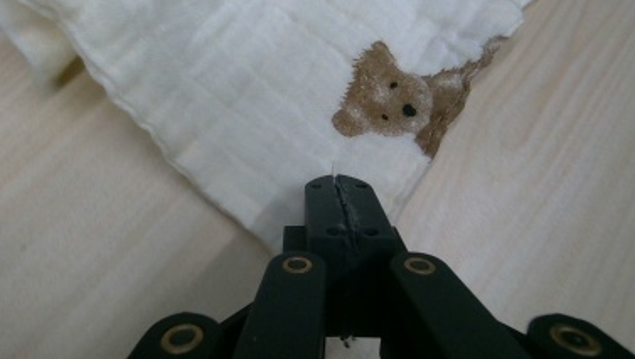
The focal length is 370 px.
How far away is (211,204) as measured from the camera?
0.367ft

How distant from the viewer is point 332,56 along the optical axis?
0.433ft

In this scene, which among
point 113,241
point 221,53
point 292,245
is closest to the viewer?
point 292,245

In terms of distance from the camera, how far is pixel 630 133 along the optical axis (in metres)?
0.146

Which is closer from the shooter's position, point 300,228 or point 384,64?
point 300,228

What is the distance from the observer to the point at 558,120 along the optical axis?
0.142 metres

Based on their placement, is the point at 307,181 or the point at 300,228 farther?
the point at 307,181

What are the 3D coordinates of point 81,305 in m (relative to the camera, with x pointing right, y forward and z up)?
(-0.066, 0.099, -0.035)

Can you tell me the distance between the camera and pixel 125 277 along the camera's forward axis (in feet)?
0.337

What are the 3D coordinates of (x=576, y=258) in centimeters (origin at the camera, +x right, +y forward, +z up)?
(8.9, 12.8, -2.7)

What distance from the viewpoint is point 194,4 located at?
0.126m

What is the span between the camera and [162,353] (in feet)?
0.170

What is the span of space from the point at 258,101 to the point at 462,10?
91 mm

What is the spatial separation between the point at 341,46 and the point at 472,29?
0.054 metres

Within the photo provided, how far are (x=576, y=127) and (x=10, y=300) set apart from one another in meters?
0.196

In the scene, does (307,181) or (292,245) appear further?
(307,181)

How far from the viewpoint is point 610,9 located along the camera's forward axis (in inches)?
6.38

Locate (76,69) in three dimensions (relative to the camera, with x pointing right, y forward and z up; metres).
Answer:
(-0.079, 0.117, 0.036)

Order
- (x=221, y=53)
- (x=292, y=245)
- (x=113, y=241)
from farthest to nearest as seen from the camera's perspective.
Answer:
(x=221, y=53), (x=113, y=241), (x=292, y=245)

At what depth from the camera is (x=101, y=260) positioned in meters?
0.103

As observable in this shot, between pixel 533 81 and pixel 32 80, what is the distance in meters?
0.178
